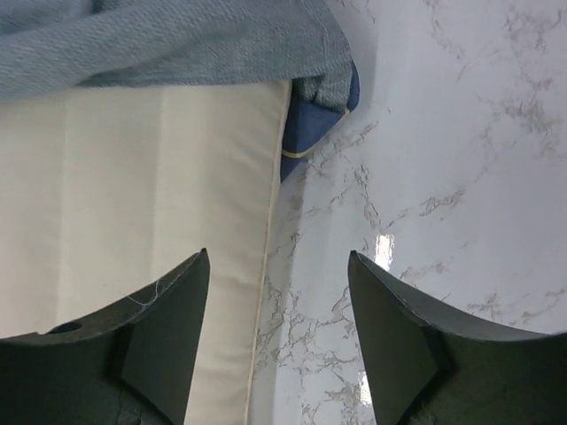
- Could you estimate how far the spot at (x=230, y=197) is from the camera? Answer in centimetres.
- 23.4 cm
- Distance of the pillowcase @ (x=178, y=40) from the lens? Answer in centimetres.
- 19.6 cm
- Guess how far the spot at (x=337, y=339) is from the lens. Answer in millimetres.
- 311 mm
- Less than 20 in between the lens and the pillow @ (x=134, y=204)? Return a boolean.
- true
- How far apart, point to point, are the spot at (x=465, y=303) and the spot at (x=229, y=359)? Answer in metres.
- 0.200 m
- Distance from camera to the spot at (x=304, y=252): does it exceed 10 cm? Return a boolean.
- true
